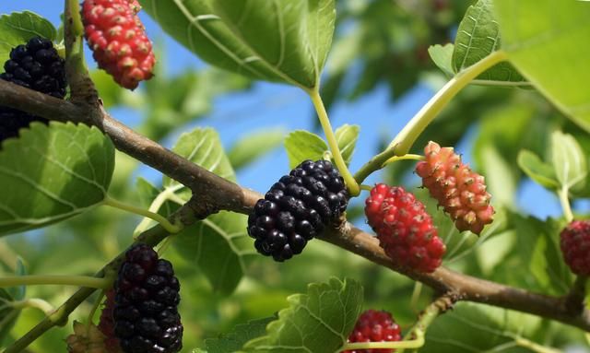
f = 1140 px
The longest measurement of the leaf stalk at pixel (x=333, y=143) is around 2.5 centimetres.
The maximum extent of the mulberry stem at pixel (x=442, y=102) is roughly 3.2 centimetres.
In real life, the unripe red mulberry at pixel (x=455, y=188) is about 2.1 centimetres long.
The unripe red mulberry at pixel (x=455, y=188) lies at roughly 24.1 centimetres from the camera.
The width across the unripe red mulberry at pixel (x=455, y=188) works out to 1.0 centimetres.
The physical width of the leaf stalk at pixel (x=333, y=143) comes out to 0.2 centimetres.
